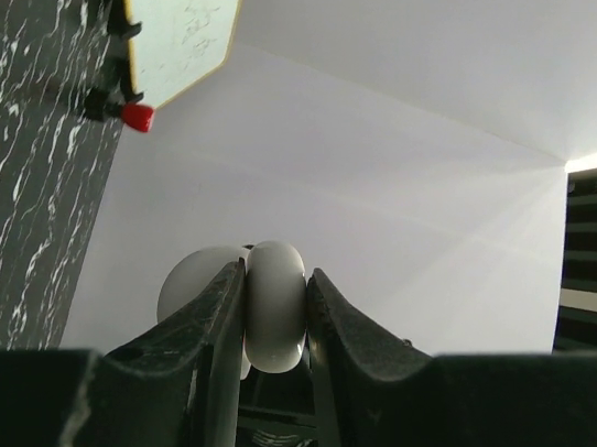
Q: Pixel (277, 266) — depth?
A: Depth: 13.7 cm.
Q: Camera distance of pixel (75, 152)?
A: 51.0 cm from the camera.
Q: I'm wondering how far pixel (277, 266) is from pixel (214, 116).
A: It comes to 72.0 cm.
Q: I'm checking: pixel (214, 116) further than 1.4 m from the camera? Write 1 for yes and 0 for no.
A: 0
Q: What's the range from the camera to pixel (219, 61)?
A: Looks like 76.3 cm.
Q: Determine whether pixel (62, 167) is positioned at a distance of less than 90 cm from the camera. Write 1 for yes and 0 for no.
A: 1
